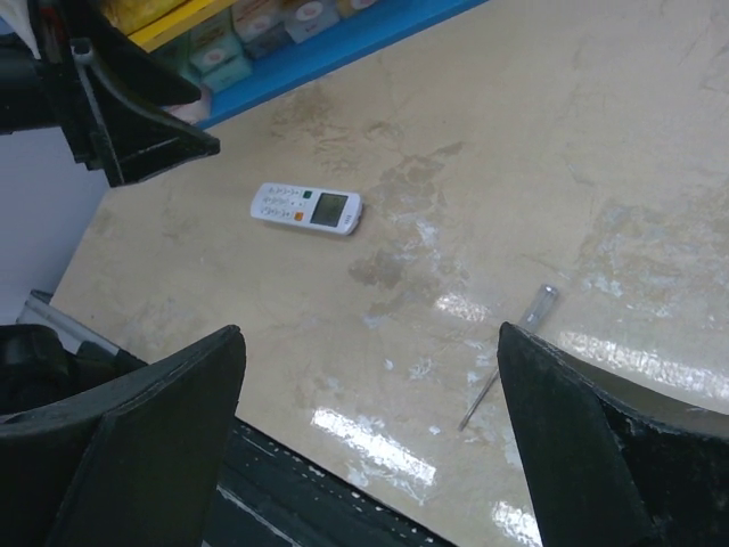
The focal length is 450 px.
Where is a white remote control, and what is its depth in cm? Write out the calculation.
Pixel: (333, 211)
Endpoints: (303, 227), (309, 188)
Size in the image = sqrt((309 - 303)**2 + (227 - 188)**2) = 39 px
Physical size ~ 4.4 cm
Depth = focal length * physical size / size in the image = 450 * 4.4 / 39 = 50.8 cm
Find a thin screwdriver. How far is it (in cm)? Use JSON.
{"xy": [548, 293], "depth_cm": 36.3}
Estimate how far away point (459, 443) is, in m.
0.360
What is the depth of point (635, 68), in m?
0.390
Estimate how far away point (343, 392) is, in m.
0.419
